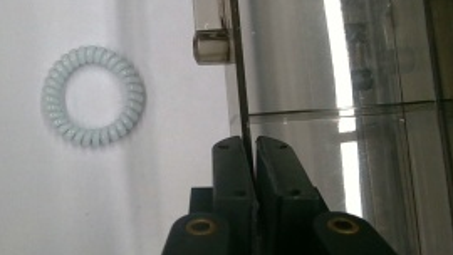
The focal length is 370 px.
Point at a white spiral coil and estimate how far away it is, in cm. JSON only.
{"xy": [91, 54], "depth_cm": 19.5}
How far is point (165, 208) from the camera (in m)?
0.20
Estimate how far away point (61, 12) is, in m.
0.20
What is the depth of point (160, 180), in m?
0.20
